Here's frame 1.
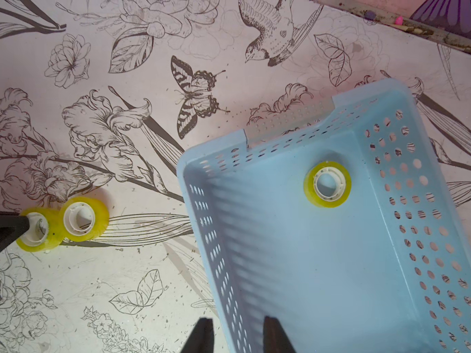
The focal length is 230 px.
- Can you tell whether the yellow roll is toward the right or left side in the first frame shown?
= right
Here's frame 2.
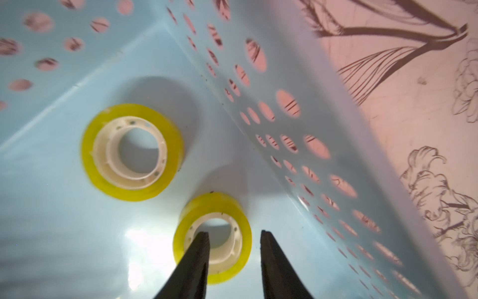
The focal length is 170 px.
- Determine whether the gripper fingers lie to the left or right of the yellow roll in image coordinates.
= right
